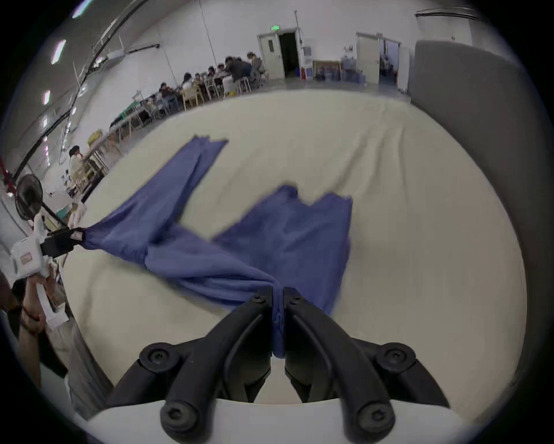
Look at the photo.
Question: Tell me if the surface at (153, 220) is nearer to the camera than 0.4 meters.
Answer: Yep

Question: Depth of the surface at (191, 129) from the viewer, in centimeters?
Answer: 63.6 centimeters

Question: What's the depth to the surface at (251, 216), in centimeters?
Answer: 25.2 centimeters

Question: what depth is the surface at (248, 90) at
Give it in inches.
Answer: 150.2 inches

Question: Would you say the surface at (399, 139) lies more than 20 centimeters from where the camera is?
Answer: Yep

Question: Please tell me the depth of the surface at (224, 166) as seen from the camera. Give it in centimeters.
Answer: 36.6 centimeters

